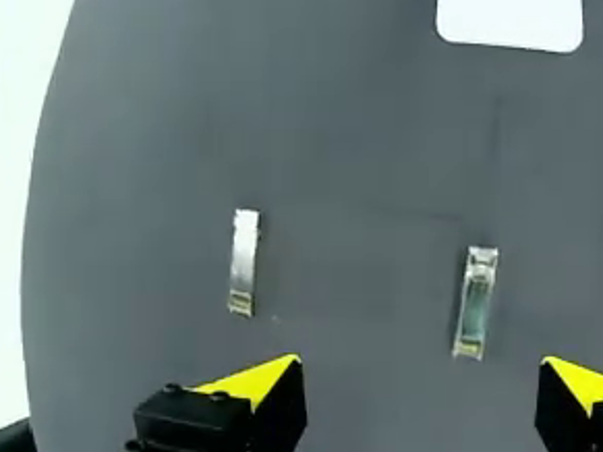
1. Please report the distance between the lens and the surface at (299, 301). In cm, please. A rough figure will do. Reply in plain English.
The surface at (299, 301) appears at a camera distance of 24 cm.
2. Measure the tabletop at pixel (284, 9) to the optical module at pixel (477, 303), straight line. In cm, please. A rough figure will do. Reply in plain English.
The distance from the tabletop at pixel (284, 9) to the optical module at pixel (477, 303) is 20 cm.
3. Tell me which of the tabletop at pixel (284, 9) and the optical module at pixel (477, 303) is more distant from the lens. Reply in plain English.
Checking the tabletop at pixel (284, 9) against the optical module at pixel (477, 303), the farther from the camera turns out to be the tabletop.
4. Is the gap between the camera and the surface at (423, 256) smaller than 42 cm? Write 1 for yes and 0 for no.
1
